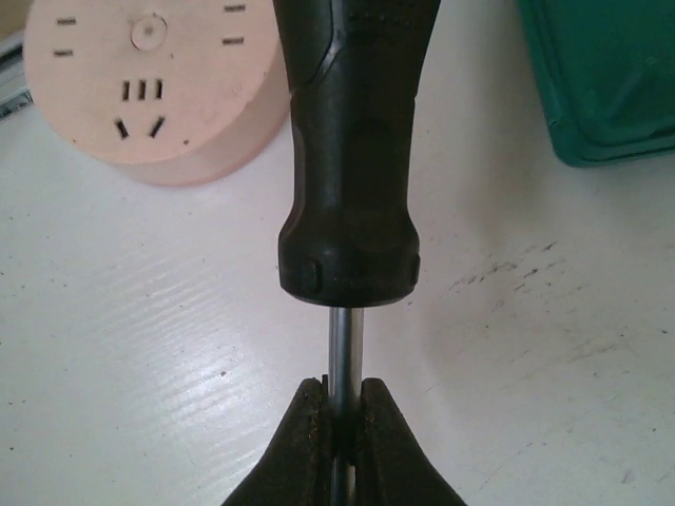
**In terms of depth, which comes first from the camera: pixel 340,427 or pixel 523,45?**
Weighing pixel 340,427 against pixel 523,45 for camera distance, the nearer is pixel 340,427.

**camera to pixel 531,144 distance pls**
Looking through the camera, pixel 531,144 is about 6.0in away.

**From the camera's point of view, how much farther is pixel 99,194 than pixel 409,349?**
The offset in depth of pixel 99,194 relative to pixel 409,349 is 0.9in.

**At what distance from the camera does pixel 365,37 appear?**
From where the picture was taken, pixel 365,37 is about 2.8in away.

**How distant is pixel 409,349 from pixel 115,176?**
Pixel 409,349 lies at a distance from pixel 115,176 of about 5.6in.

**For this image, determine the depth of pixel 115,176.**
The distance between the camera and pixel 115,176 comes out to 6.8in.

